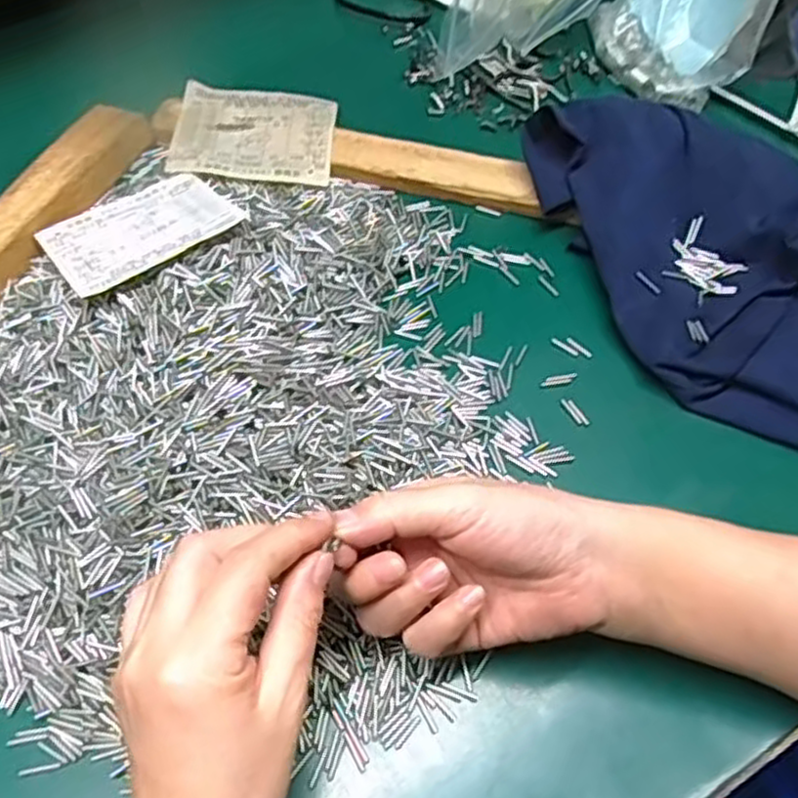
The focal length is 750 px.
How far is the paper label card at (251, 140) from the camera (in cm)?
52.6
